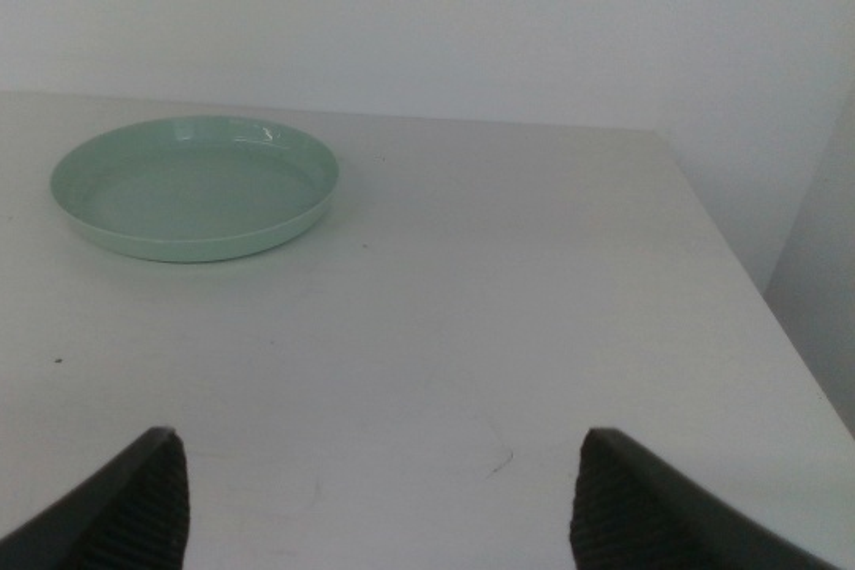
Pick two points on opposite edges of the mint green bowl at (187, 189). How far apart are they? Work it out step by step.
Physical size ≈ 17.5 cm
Edges: (56, 198), (334, 180)
Size in pixels = sqrt((334 - 56)^2 + (198 - 180)^2) = 279 px
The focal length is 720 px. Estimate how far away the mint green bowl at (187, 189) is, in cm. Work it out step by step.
Depth = focal length * physical size / size in pixels = 720 * 17.5 / 279 = 45.2 cm
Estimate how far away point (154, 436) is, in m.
0.11
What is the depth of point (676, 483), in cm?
9.5
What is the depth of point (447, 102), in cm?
60.5
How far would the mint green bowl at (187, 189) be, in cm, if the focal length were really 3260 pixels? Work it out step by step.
Depth = focal length * physical size / size in pixels = 3260 * 17.5 / 279 = 204.5 cm
